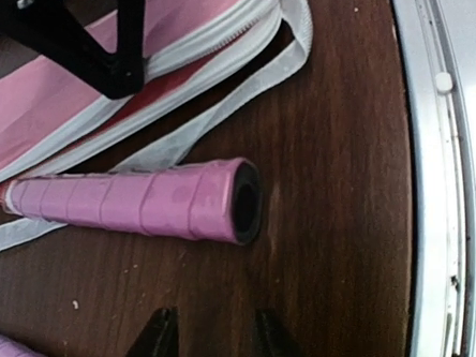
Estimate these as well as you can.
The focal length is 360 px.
The white strap @ <164, 153> sits on which side of the fingers, left or right?
Answer:
That's left.
sideways move needed to align with the handle @ <209, 202>?
Answer:
Roughly 0.002 meters to the left.
Robot self-check: advance 0.061 meters in gripper direction; still short of the handle @ <209, 202>?
Answer:
no
Question for the scene: gripper goes 0.2 meters ahead in its facing direction — is the white strap @ <164, 153> still beyond it?
Answer:
no
image from the wrist: is it up or down to get on the handle @ <209, 202>
Answer:
Up, toward the handle @ <209, 202>.
